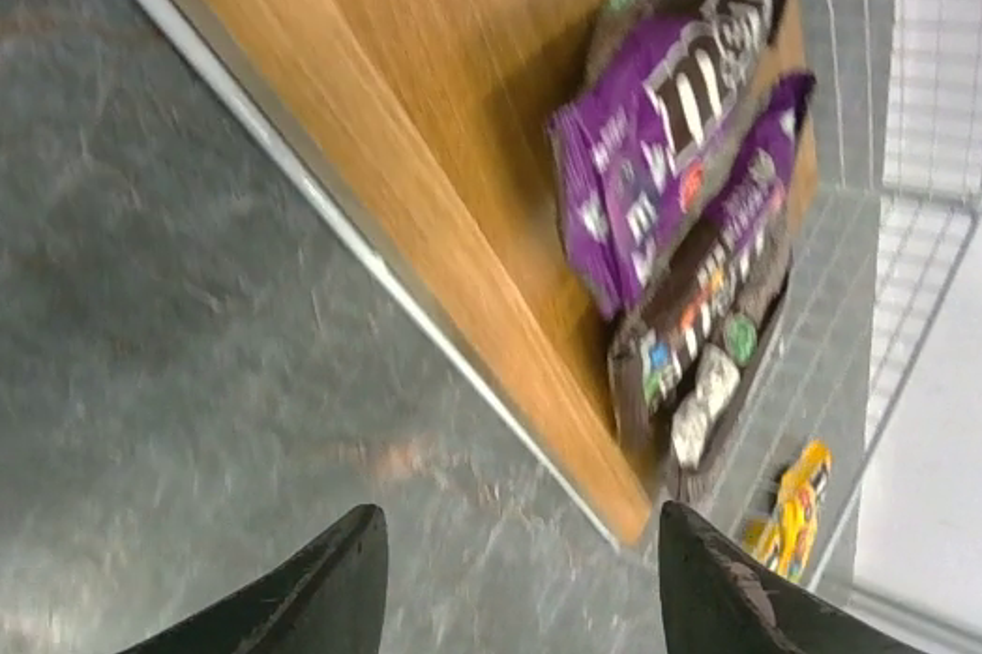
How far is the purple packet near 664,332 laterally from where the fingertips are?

41 mm to the right.

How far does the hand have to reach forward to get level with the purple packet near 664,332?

88 mm.

